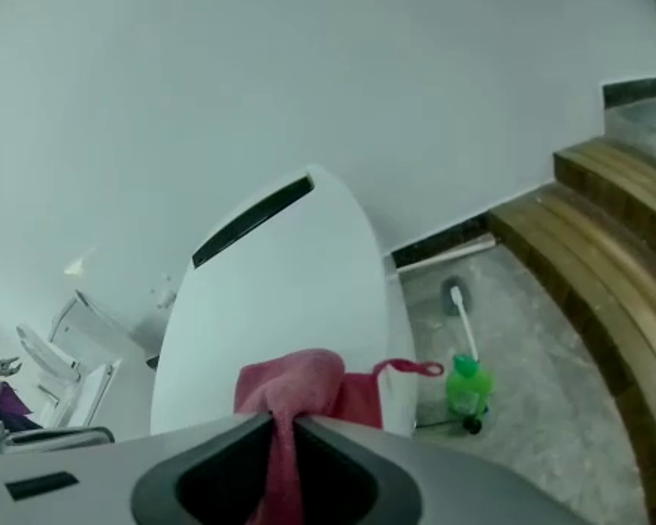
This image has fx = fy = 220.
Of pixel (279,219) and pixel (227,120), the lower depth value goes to pixel (279,219).
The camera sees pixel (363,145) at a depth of 0.625 m.
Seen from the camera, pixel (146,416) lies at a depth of 0.593 m.
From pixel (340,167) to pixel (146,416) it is 1.194 m.
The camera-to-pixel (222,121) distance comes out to 0.547 m.
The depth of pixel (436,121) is 0.593 m.
